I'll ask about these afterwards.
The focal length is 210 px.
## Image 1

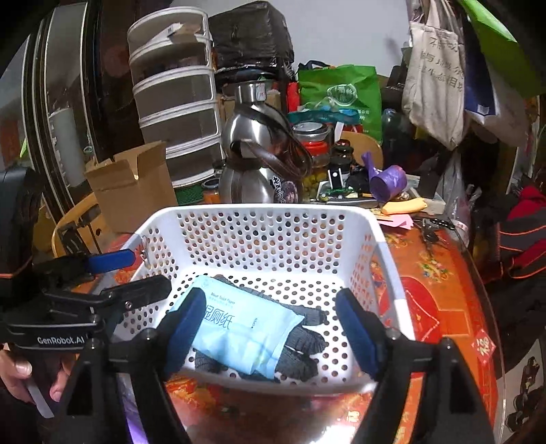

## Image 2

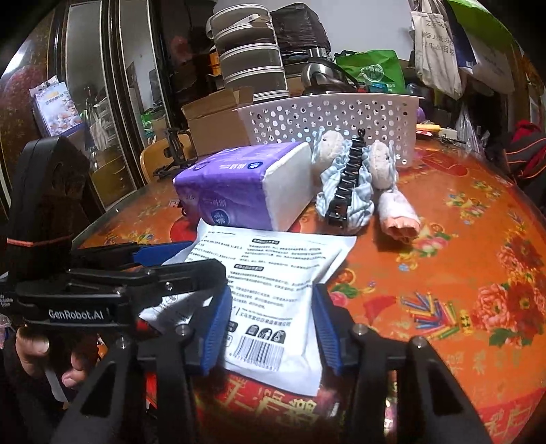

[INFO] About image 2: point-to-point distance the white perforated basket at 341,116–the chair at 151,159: 63.2 cm
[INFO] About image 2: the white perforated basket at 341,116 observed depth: 24.7 cm
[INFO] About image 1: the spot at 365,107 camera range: 71.6 cm
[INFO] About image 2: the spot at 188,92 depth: 111.2 cm
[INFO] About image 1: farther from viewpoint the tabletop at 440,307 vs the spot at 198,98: The spot at 198,98
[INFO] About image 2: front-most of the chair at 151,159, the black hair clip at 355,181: The black hair clip
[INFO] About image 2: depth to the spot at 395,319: 10.7 cm
